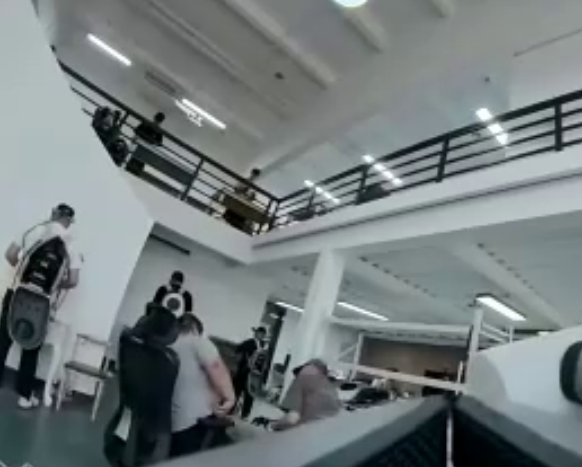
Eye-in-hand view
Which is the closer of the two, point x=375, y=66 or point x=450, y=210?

point x=450, y=210

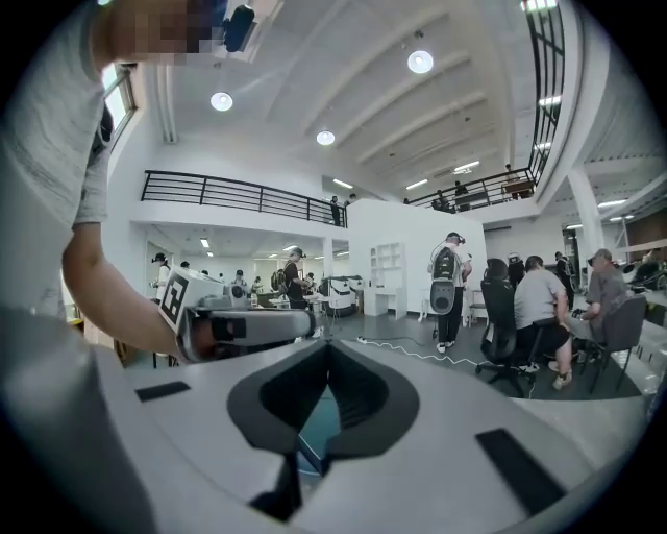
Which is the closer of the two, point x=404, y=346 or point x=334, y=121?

point x=404, y=346

